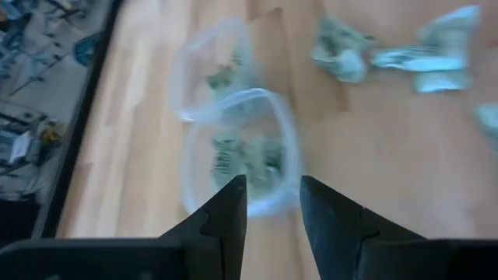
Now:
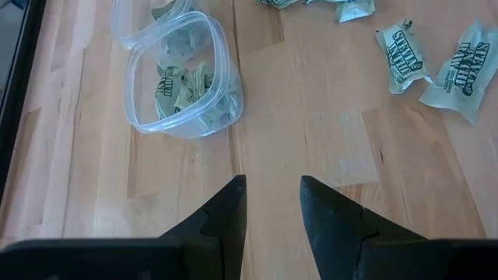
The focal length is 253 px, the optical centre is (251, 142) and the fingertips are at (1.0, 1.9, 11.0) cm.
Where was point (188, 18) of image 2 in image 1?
[249, 94]
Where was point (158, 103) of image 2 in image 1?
[216, 182]
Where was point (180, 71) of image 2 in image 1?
[237, 145]
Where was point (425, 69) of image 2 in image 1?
out of view
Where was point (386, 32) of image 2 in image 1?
[488, 109]
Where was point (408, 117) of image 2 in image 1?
out of view
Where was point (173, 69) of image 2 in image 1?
[230, 143]
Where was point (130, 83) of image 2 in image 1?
[185, 158]
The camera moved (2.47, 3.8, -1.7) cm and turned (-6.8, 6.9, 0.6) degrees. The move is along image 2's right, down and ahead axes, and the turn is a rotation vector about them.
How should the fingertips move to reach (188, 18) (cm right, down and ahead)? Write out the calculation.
Match in image 1: (249, 94)
Lens distortion: small
Corrected for the turn = (249, 94) rotated by (6.8, -6.9, -0.6) degrees = (217, 62)
Shift in y = 62 - 18 = 44 px
Pixels from centre = 62 - 142 = -80 px
Depth = (focal length * move down - pixels from centre * move ahead) / shift = (253 * 3.8 - (-80) * (-1.7)) / 44 = (961.4 - 136) / 44 = 825.4 / 44 = 18.8 cm
Right of the camera = (x - centre x) * depth / focal length = (188 - 251) * 18.8 / 253 = -4.7 cm
Down from the camera = (y - centre y) * depth / focal length = (18 - 142) * 18.8 / 253 = -9.2 cm
From the fingertips = (right, down, depth) - fingertips = (-4.7, -9.2, 18.8) - (1.0, 1.9, 11.0) = (-5.7, -11.1, 7.8) cm
Between the fingers? no
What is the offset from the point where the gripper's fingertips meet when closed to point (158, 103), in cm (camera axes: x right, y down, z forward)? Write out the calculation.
Match in image 1: (216, 182)
Lens distortion: small
Corrected for the turn = (216, 182) rotated by (6.8, -6.9, -0.6) degrees = (185, 153)
Shift in y = 153 - 103 = 50 px
Pixels from centre = 153 - 142 = 11 px
Depth = (focal length * move down - pixels from centre * move ahead) / shift = (253 * 3.8 - 11 * (-1.7)) / 50 = (961.4 - (-18.7)) / 50 = 980.1 / 50 = 19.6 cm
Right of the camera = (x - centre x) * depth / focal length = (158 - 251) * 19.6 / 253 = -7.2 cm
Down from the camera = (y - centre y) * depth / focal length = (103 - 142) * 19.6 / 253 = -3.0 cm
From the fingertips = (right, down, depth) - fingertips = (-7.2, -3.0, 19.6) - (1.0, 1.9, 11.0) = (-8.2, -4.9, 8.6) cm
Between the fingers? no
